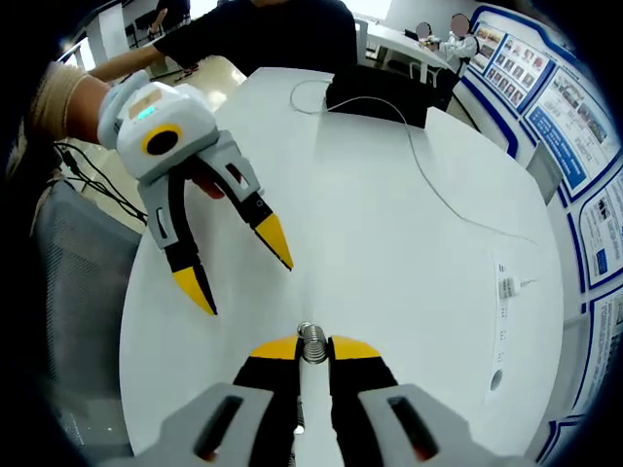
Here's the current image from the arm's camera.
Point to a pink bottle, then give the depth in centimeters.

I can't find the pink bottle in this picture.

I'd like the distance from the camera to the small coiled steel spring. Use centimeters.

10.9 centimetres.

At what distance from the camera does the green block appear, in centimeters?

I can't tell, because I don't see any green block.

